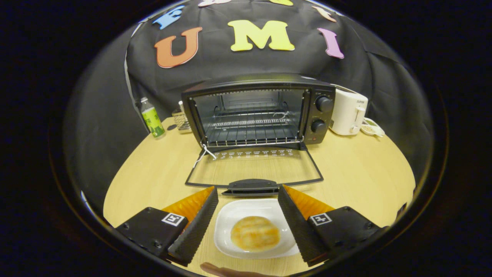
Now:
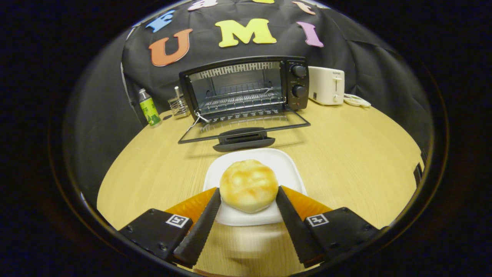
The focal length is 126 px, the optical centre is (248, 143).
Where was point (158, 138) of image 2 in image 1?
[162, 156]
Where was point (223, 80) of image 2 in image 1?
[234, 95]
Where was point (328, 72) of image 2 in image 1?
[352, 100]
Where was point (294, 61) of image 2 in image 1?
[321, 91]
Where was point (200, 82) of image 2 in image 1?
[207, 100]
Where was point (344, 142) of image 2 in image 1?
[349, 190]
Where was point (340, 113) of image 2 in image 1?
[353, 145]
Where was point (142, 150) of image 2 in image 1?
[146, 168]
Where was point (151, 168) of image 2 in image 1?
[158, 197]
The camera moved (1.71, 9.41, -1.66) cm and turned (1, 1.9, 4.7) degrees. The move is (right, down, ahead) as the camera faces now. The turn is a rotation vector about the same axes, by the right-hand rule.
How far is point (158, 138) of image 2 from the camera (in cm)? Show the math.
In image 1: (162, 156)
Lens distortion: too large to triangulate
Depth by eye ≈ 33.2 cm
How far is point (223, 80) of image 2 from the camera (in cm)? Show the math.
In image 1: (234, 95)
Lens distortion: too large to triangulate
Depth by eye ≈ 42.1 cm
